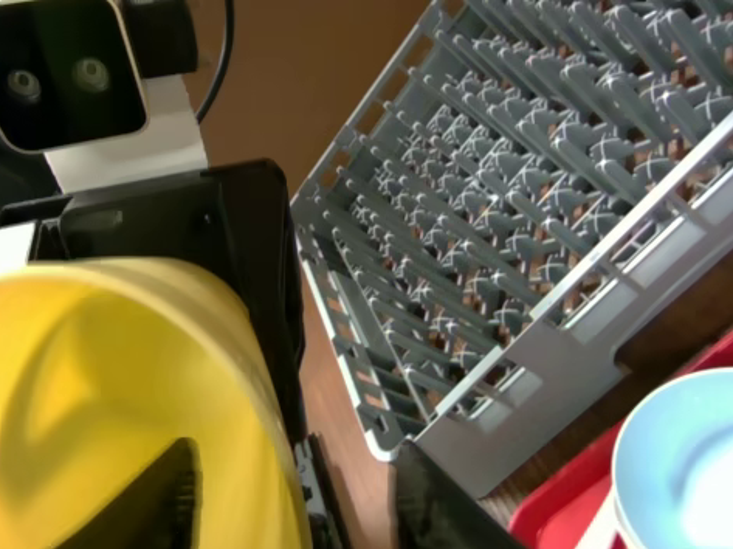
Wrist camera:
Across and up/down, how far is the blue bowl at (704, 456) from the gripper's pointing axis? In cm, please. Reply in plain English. In the gripper frame, pointing the fingers straight at the blue bowl at (704, 456) calls for a shift of 24.4 cm right and 14.9 cm down.
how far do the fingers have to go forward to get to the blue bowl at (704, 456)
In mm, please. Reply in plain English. The forward offset of the blue bowl at (704, 456) from the gripper's fingertips along the tool axis is 156 mm.
